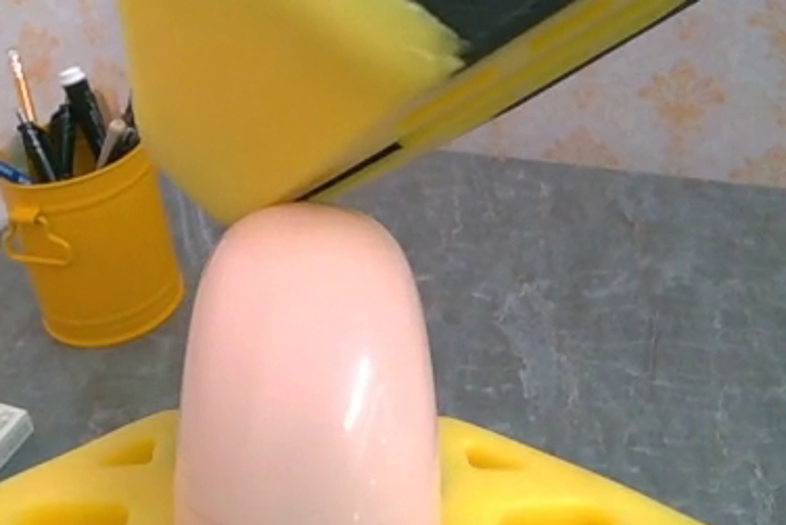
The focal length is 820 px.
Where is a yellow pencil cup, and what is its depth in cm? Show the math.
Pixel: (88, 237)
Opposite edges: (27, 269), (169, 234)
Apparent size = √((169 - 27)² + (269 - 234)²) = 146 px
Actual size ≈ 8.5 cm
Distance from the camera = focal length × actual size / apparent size = 820 × 8.5 / 146 = 47.7 cm
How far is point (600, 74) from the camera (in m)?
0.636
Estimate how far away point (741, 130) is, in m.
0.604
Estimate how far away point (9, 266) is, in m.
0.591
